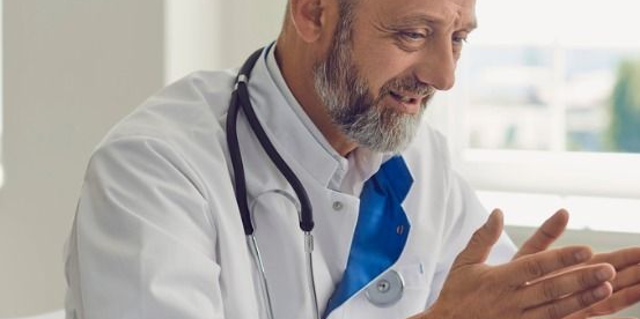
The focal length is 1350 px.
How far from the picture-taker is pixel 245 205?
1.52 m

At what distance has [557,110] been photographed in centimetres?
342

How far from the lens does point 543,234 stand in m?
1.30

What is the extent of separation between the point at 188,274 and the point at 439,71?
1.39 feet

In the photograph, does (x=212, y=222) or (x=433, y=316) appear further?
(x=212, y=222)

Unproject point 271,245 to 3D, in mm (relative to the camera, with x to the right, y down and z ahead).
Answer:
(-56, 99, 1558)

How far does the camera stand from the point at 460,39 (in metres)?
1.64

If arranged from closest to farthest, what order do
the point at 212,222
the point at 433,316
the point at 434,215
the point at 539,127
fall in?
the point at 433,316 < the point at 212,222 < the point at 434,215 < the point at 539,127

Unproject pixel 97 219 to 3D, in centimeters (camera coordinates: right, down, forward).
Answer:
(-23, 6, 142)

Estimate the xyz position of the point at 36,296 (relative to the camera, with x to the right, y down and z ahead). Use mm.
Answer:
(-769, 373, 3710)

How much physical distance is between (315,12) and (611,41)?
183cm

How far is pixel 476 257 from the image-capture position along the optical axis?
1.24 meters

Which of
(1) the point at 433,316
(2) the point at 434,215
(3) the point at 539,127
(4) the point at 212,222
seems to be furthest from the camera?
(3) the point at 539,127

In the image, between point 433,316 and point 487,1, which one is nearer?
point 433,316

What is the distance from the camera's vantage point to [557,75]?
3407 mm

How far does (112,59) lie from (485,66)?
0.96 meters

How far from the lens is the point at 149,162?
57.6 inches

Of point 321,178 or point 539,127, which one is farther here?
point 539,127

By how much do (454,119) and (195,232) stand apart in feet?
7.21

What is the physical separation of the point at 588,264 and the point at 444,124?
238 centimetres

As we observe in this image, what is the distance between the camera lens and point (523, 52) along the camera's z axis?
11.3 ft

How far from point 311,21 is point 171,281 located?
0.46 m

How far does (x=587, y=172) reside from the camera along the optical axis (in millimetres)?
3357
